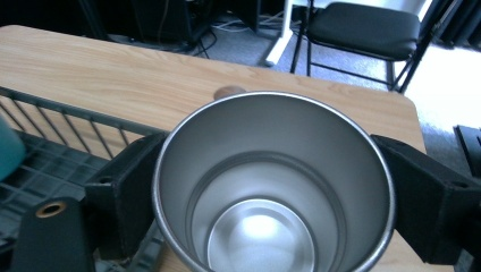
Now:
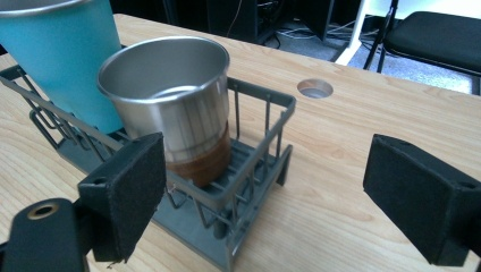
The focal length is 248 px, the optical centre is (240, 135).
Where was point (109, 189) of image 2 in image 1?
on the gripper
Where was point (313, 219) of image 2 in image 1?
hidden
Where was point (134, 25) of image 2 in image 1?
[34, 39]
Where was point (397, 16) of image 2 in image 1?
[318, 5]
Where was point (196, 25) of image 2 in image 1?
[124, 25]
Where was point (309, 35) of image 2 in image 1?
[243, 27]
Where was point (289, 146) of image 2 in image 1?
hidden
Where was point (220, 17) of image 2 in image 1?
[149, 15]
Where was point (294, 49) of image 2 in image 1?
[231, 42]
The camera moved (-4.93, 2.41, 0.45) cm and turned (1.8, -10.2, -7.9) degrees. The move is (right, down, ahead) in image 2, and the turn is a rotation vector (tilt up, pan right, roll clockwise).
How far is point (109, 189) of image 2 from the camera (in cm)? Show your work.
Same point in image 1: it moves with the camera, so can't triangulate
Depth by eye ≈ 5.9 cm
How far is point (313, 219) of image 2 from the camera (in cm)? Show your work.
Same point in image 1: hidden, so can't triangulate
Depth by eye ≈ 21.0 cm
